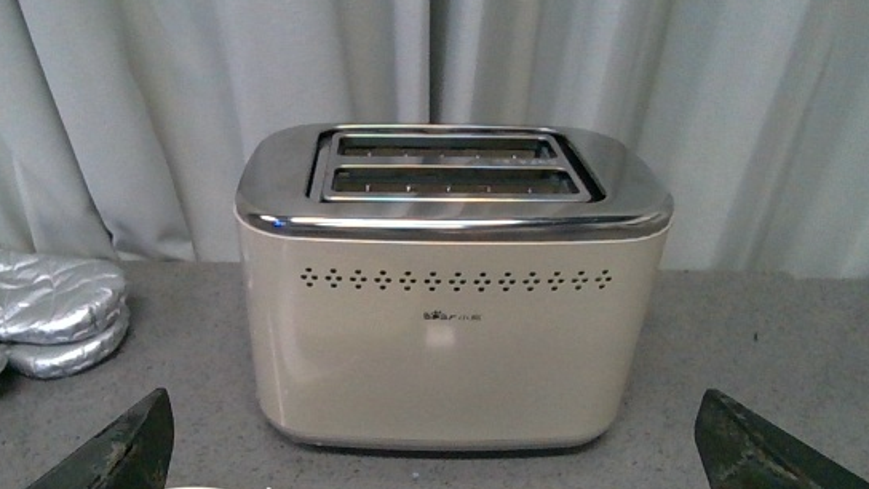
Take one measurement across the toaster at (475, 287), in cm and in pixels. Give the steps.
Real size ~ 23.4 cm
Edge pixels: (245, 287), (650, 287)
Size in pixels = 650 - 245 = 405 px
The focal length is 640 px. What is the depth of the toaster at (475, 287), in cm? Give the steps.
Depth = focal length * real size / size in pixels = 640 * 23.4 / 405 = 37.0 cm
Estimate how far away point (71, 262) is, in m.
0.57
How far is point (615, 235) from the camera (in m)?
0.34
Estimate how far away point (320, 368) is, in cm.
38.8
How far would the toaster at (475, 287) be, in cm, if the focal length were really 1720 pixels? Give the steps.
Depth = focal length * real size / size in pixels = 1720 * 23.4 / 405 = 99.4 cm
